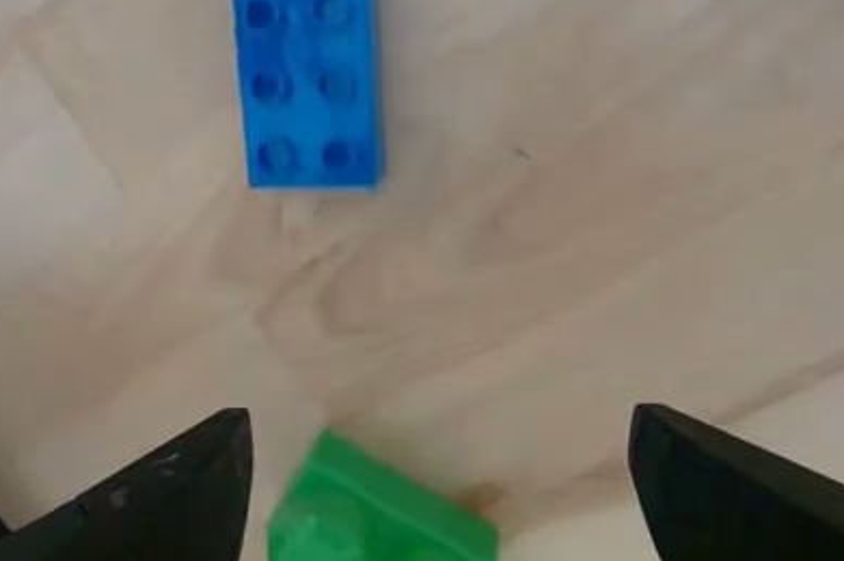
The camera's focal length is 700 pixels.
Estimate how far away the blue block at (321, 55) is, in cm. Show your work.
True size ≈ 3.3 cm
Edges: (235, 58), (377, 54)
Size in pixels = √((377 − 235)² + (58 − 54)²) = 142 px
Depth = focal length × true size ÷ size in pixels = 700 × 3.3 ÷ 142 = 16.3 cm
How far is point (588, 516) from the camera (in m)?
0.211
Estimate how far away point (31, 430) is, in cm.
22.9
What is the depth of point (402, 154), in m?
0.183
